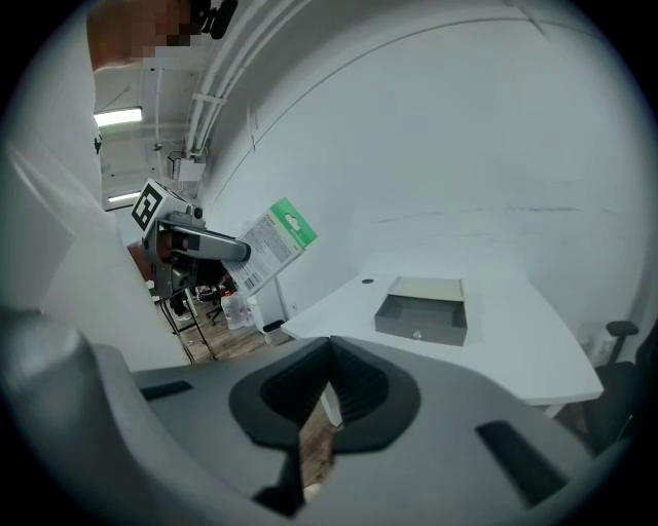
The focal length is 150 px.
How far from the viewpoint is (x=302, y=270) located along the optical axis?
1.204 metres

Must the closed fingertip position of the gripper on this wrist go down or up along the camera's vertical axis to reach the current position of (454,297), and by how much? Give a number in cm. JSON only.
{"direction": "down", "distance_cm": 3.9}

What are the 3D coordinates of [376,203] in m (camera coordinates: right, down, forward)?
(0.230, -0.287, 0.724)

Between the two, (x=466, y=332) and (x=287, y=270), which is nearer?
(x=466, y=332)

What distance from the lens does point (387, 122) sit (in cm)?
56.1

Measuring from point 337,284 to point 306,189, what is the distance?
25.91 inches

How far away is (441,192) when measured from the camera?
0.535 m

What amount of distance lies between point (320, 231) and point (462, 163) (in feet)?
2.711

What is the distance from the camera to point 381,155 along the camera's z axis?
24.98 inches

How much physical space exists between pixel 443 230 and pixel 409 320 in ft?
1.440

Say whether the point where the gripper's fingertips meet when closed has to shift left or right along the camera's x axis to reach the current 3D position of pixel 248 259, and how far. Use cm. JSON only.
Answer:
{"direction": "left", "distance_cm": 9.7}

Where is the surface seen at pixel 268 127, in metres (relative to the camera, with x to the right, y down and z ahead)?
(-0.517, -1.132, 1.020)

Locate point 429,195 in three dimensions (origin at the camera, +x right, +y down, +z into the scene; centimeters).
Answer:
(42.3, -28.3, 57.0)

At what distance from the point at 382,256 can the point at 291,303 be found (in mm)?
1028

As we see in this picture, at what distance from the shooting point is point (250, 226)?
0.183 m

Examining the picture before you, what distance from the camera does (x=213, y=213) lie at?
2.470m

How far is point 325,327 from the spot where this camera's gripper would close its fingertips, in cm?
36.2

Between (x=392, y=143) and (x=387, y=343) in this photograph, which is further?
(x=392, y=143)

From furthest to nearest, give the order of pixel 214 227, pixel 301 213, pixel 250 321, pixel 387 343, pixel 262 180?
pixel 214 227, pixel 250 321, pixel 262 180, pixel 301 213, pixel 387 343

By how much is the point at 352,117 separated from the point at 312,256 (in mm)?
889

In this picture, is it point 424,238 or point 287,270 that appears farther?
point 287,270

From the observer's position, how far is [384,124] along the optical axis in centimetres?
57.3

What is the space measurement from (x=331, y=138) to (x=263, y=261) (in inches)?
35.77

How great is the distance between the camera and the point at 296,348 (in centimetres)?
8.9

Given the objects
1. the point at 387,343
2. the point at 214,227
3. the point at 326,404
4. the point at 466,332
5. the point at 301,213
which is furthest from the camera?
the point at 214,227

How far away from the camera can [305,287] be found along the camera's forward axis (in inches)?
48.78

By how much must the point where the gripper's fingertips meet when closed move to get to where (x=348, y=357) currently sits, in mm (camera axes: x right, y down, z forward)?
(18, 7, -17)
